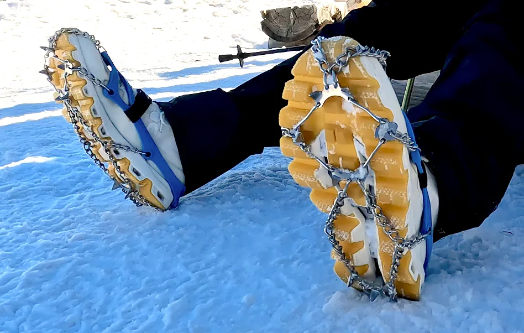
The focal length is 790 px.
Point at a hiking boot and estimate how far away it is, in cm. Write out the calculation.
Pixel: (352, 172)
Edge pixels: (319, 39), (403, 296)
Size in pixels = sqrt((403 - 319)**2 + (296 - 39)**2) = 270 px
Physical size ~ 26.0 cm
Depth = focal length * physical size / size in pixels = 790 * 26.0 / 270 = 76.1 cm
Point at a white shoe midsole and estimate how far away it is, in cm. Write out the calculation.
Pixel: (116, 120)
Edge pixels: (70, 34), (164, 207)
Size in pixels = sqrt((164 - 70)**2 + (207 - 34)**2) = 197 px
Physical size ~ 26.1 cm
Depth = focal length * physical size / size in pixels = 790 * 26.1 / 197 = 104.7 cm
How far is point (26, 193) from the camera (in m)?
1.275
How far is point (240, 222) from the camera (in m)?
1.098
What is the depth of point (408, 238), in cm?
77.8
